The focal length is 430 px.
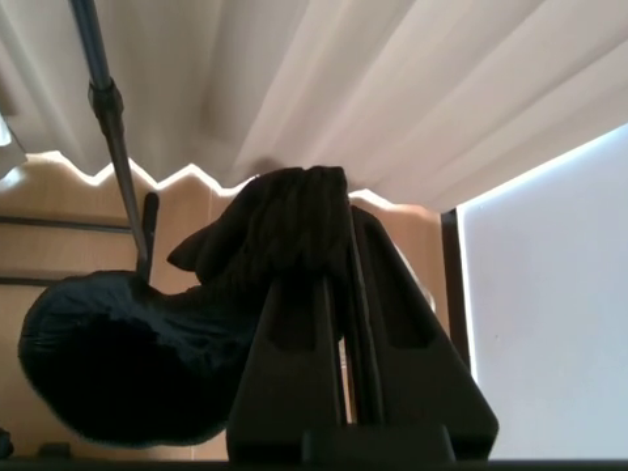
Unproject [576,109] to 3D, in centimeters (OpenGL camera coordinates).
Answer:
(57.9, 27.9, -93.5)

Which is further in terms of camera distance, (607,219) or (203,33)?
(607,219)

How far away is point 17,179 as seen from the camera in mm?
1123

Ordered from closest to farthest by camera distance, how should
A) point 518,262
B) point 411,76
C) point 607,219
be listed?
point 411,76
point 607,219
point 518,262

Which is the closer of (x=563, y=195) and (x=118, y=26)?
(x=118, y=26)

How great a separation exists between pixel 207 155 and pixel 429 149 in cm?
61.9

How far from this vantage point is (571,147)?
1107mm

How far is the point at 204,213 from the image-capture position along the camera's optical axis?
4.247 ft

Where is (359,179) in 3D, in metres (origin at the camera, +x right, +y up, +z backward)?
(0.144, 0.181, -1.368)

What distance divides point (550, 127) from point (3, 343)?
1442mm

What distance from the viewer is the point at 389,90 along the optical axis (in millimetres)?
871

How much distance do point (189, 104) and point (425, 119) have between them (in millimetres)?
548

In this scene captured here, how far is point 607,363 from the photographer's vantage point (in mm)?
992

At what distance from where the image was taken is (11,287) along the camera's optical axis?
1.06 meters

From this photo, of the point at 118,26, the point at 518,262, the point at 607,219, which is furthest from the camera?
the point at 518,262

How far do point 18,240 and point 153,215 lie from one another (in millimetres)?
349

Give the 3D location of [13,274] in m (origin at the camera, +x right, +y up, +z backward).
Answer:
(-0.781, -0.100, -1.060)

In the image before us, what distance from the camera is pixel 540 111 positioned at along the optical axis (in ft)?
3.11

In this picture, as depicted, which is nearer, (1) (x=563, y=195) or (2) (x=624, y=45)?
(2) (x=624, y=45)

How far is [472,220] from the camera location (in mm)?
1469

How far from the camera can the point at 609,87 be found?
849mm

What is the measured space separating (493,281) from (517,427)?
42.3cm

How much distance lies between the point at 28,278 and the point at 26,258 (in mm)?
53
